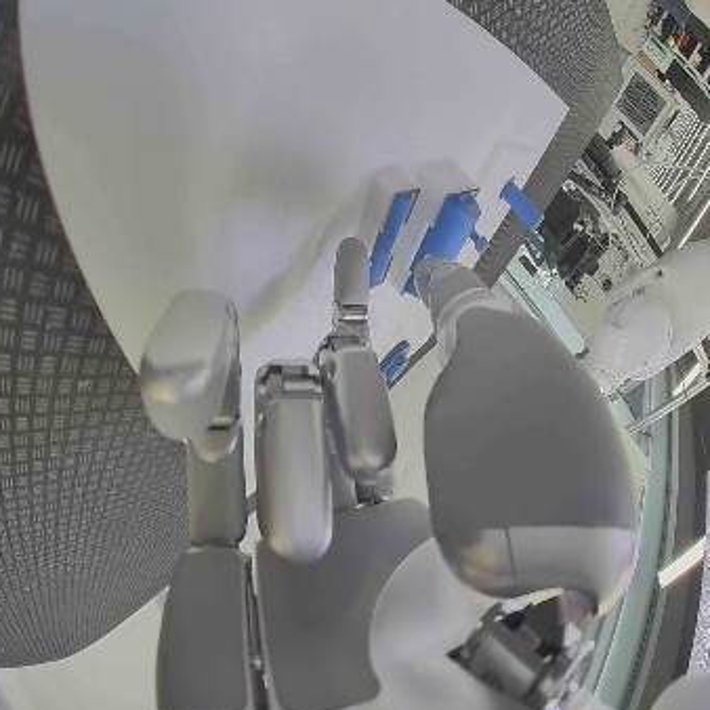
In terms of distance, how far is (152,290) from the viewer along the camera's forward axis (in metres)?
0.079

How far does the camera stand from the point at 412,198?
0.396 ft

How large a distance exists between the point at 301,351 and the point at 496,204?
0.723 feet

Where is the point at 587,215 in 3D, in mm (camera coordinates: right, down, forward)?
(1336, -649, 1174)

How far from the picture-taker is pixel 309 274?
0.133 meters

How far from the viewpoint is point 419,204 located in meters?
0.128

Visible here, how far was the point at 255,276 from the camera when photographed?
0.109 m

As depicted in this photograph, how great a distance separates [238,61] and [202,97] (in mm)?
11

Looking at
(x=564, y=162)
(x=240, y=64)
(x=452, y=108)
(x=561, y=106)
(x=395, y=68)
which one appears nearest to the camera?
(x=240, y=64)

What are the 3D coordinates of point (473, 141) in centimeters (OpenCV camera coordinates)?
(6.9, -10.4, 14.0)

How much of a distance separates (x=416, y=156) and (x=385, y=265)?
0.050 meters

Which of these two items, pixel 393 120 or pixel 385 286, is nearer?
pixel 393 120

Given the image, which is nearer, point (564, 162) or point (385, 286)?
point (385, 286)

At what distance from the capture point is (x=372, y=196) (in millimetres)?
118

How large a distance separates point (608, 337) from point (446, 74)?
0.324 metres

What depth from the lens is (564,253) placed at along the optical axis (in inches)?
54.55

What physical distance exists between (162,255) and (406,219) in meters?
0.107

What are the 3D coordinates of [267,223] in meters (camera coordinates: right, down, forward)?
(-0.032, -0.037, 0.095)

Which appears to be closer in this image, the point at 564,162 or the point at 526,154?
the point at 526,154

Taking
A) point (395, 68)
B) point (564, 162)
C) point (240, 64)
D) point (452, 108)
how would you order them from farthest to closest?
point (564, 162), point (452, 108), point (395, 68), point (240, 64)

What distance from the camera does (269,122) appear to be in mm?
69

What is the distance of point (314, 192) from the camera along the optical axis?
99 mm
